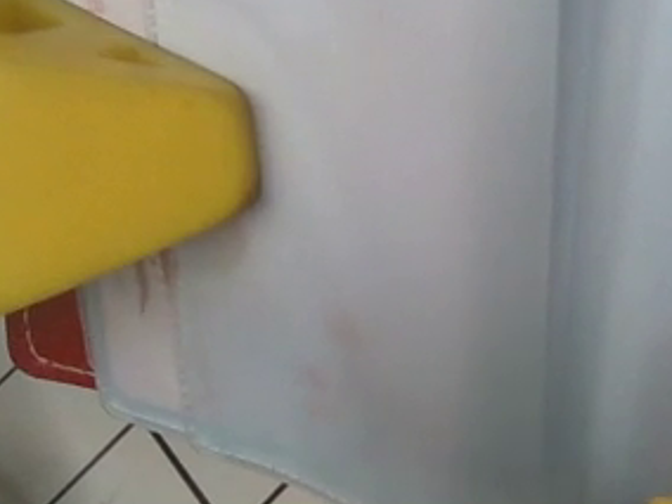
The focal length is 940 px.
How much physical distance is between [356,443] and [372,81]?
0.149ft

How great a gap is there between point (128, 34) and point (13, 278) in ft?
0.099

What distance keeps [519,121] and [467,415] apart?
0.035 meters

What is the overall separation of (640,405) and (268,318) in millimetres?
47

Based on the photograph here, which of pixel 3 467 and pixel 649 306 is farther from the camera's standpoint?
pixel 3 467

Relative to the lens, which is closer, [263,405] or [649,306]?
[649,306]

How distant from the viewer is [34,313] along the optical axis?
142 millimetres

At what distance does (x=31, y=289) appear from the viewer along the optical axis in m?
0.107

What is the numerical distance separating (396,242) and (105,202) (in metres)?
0.032

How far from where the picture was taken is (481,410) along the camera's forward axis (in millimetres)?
104

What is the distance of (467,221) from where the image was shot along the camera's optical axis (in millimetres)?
96

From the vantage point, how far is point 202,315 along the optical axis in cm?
12.2

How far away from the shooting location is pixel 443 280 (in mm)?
100

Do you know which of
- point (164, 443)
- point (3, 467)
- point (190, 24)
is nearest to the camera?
point (190, 24)

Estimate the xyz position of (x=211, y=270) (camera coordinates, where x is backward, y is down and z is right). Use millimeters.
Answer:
(-119, 2, -15)

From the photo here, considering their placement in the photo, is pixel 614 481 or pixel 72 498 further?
pixel 72 498

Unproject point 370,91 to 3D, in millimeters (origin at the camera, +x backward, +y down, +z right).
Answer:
(-96, -17, 4)

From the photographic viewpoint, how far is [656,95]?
0.078 metres

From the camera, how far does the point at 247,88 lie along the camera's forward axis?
10.5cm

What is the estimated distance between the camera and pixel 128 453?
524 mm

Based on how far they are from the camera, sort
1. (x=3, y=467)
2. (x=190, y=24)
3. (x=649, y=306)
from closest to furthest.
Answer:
1. (x=649, y=306)
2. (x=190, y=24)
3. (x=3, y=467)

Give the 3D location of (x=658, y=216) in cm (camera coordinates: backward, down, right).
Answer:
(-8.2, -0.3, 2.9)
